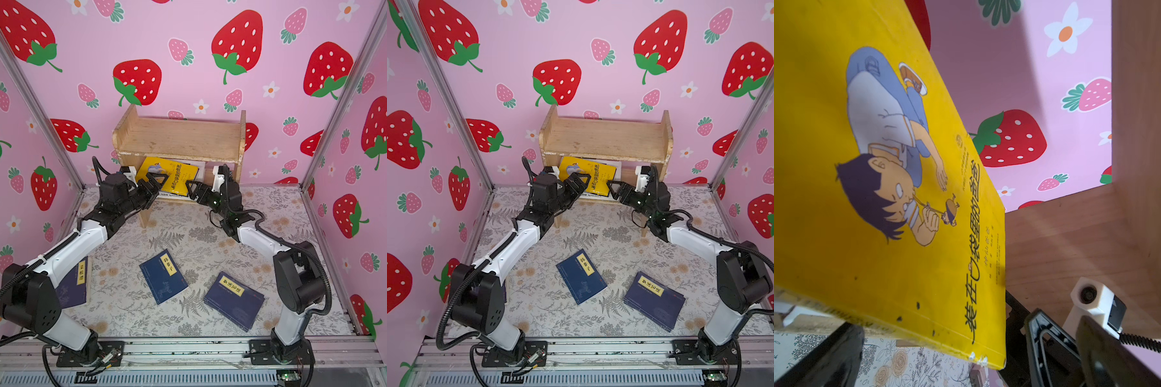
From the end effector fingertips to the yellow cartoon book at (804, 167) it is 3 inches.
